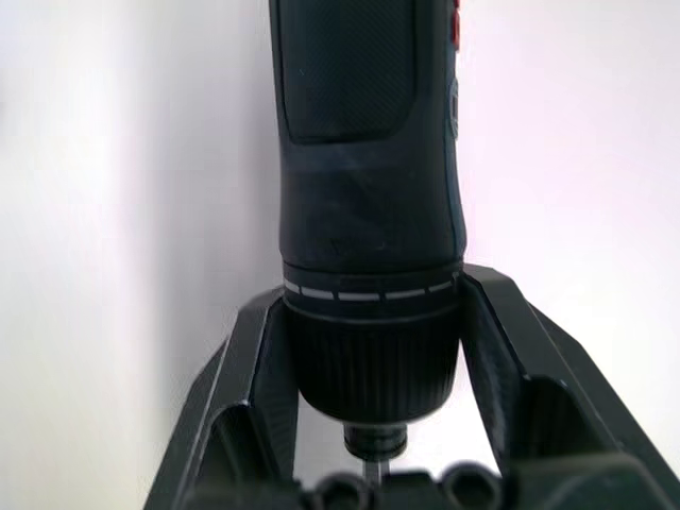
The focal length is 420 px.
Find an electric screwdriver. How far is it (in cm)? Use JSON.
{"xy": [372, 239], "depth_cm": 7.2}
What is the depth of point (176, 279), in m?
0.16
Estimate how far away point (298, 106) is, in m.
0.07
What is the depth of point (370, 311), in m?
0.07
